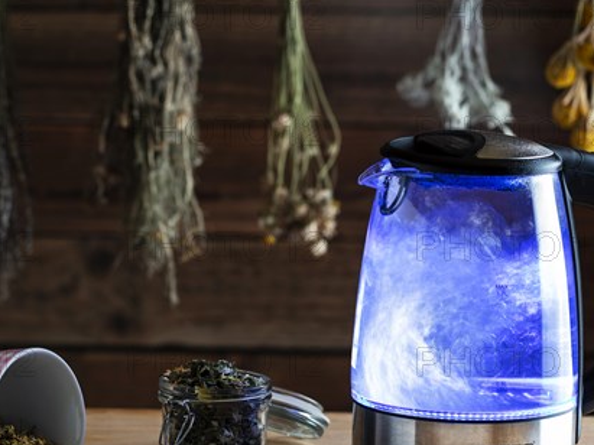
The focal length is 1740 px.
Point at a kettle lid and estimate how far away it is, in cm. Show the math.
Position in the image: (471, 153)
Edge pixels: (380, 149), (560, 159)
Apparent size = √((560 - 380)² + (159 - 149)²) = 180 px
Physical size ≈ 11.2 cm
Distance = focal length × physical size / apparent size = 1740 × 11.2 / 180 = 108.3 cm
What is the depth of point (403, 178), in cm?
111.7
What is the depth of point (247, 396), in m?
1.14
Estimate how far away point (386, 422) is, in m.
1.11
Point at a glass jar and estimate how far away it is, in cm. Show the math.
Position in the image: (214, 426)
Edge pixels: (161, 437), (265, 418)
Apparent size = √((265 - 161)² + (437 - 418)²) = 106 px
Physical size ≈ 6.9 cm
Distance = focal length × physical size / apparent size = 1740 × 6.9 / 106 = 113.3 cm
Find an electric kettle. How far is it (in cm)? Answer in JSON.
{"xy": [489, 315], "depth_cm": 109.1}
